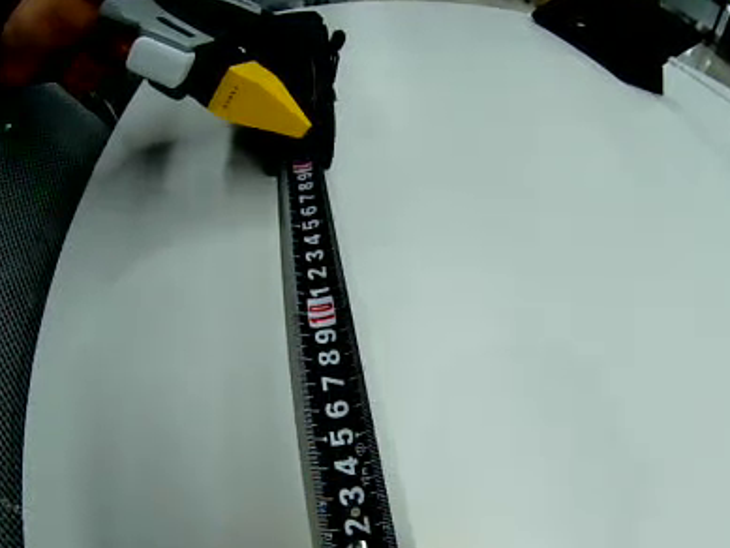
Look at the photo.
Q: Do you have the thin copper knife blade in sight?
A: no
Q: farther from camera: the desk at (571,318) or the spot at pixel (530,451)? Tell me briefly.
A: The desk at (571,318).
